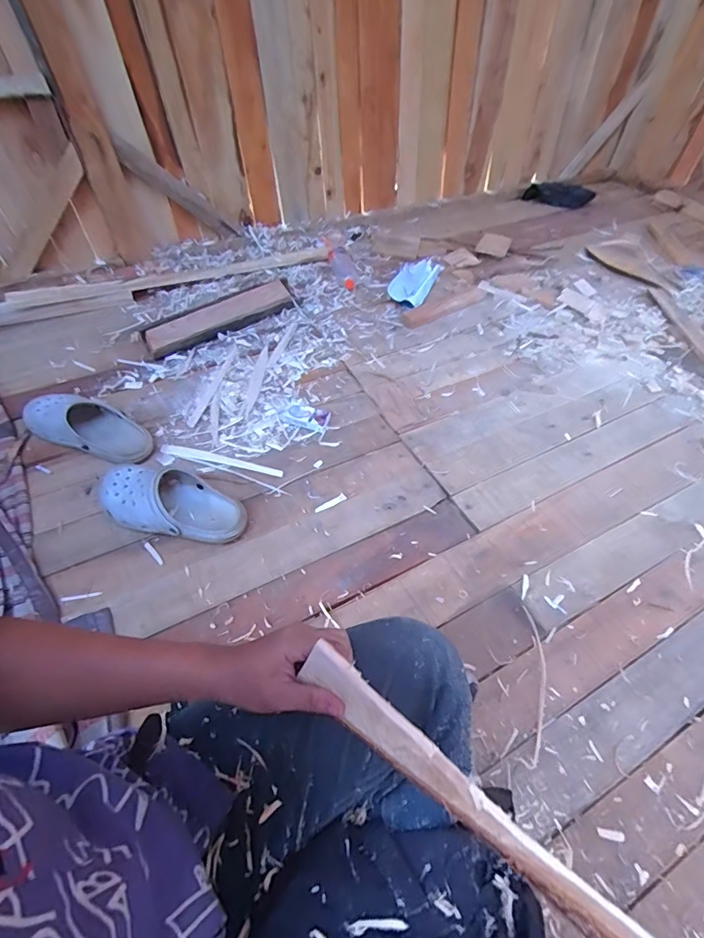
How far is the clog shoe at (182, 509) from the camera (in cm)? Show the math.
Edges: (98, 490), (247, 515)
Real span across the line of sight ≈ 27.1 cm
Apparent span = √((247 - 98)² + (515 - 490)²) = 151 px
Focal length ≈ 450 px
Distance = focal length × real span / apparent span = 450 × 27.1 / 151 = 80.8 cm
